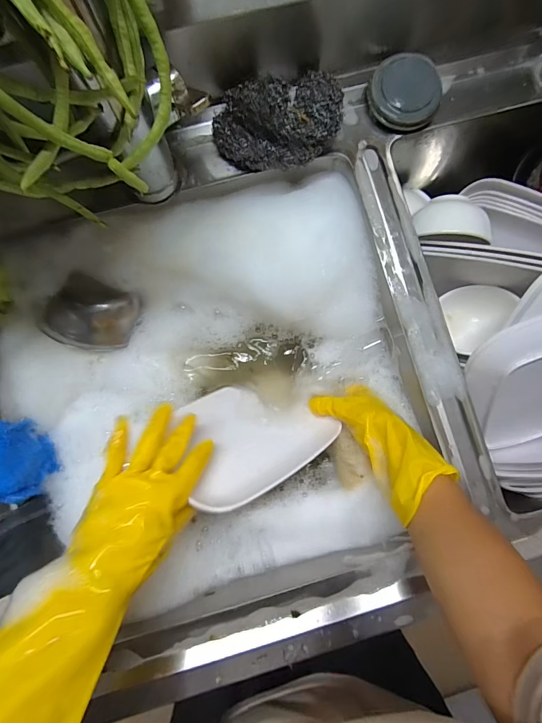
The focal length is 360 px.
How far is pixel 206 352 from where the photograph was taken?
0.483 metres

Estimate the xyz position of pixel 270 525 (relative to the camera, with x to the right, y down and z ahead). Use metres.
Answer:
(0.000, 0.202, 0.449)

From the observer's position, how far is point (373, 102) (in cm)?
41.7

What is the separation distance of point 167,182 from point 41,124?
189 mm

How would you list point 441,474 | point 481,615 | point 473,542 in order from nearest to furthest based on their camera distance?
point 481,615 → point 473,542 → point 441,474

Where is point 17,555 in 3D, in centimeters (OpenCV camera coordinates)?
(-26.6, 20.4, 38.2)

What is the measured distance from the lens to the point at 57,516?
414 mm

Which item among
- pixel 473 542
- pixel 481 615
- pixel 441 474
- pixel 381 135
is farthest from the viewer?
pixel 381 135

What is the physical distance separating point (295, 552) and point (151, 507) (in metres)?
0.208

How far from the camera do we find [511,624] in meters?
0.249

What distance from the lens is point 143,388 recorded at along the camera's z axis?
455 millimetres

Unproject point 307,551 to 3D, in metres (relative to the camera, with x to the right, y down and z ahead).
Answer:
(0.045, 0.232, 0.444)

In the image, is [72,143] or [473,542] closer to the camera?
[72,143]

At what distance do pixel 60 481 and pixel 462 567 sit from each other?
16.63 inches

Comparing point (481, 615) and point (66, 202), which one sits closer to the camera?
point (481, 615)

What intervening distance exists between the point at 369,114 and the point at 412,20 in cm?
13.2

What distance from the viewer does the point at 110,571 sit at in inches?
11.53

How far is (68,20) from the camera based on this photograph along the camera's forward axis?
0.192 metres

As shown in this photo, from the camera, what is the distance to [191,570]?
0.436 metres

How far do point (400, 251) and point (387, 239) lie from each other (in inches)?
0.80

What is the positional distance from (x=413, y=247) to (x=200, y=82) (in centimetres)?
30.3

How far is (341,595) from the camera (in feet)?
1.249

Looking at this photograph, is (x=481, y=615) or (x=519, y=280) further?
(x=519, y=280)
